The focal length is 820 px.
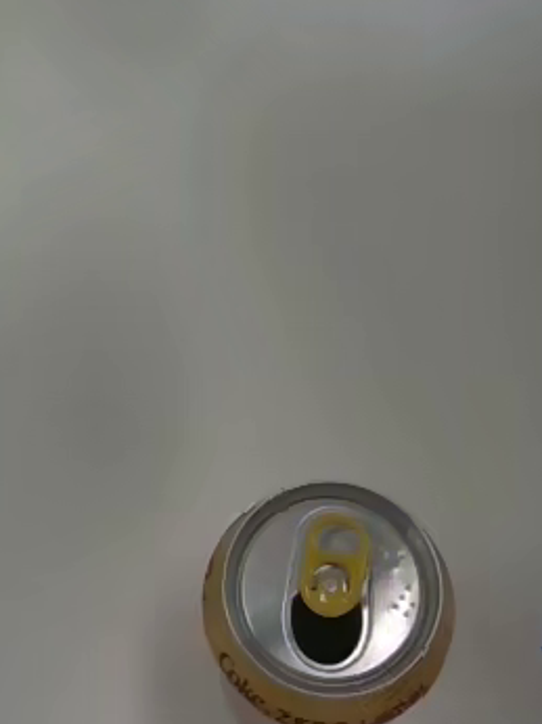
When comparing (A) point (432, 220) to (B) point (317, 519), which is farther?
(A) point (432, 220)

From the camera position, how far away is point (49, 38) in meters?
0.52

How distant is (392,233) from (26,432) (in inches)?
8.16

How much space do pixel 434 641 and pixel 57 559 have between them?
0.19 m

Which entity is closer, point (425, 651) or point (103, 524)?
point (425, 651)

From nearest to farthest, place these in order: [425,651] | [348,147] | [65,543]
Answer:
[425,651], [65,543], [348,147]

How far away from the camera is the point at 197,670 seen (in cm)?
31.1

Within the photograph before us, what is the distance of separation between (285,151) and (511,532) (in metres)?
0.24

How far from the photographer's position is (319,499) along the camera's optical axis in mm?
216

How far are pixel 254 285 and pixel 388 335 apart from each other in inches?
2.79

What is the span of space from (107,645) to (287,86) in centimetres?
33.1

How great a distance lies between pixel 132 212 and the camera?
1.432 feet

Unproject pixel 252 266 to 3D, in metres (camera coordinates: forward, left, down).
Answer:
(0.416, 0.010, -0.048)

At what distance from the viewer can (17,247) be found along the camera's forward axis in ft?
1.39

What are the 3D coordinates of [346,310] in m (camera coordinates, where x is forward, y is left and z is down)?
(0.401, -0.036, -0.025)

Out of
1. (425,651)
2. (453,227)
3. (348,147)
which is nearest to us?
(425,651)

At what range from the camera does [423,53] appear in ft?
1.65

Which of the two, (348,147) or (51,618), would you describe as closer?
(51,618)

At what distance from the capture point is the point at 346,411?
37.1cm

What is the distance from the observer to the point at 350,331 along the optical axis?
1.295ft

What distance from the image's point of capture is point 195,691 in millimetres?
306

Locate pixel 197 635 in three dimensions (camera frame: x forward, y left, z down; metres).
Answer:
(0.318, 0.029, 0.107)

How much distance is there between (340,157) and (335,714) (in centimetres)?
32.8
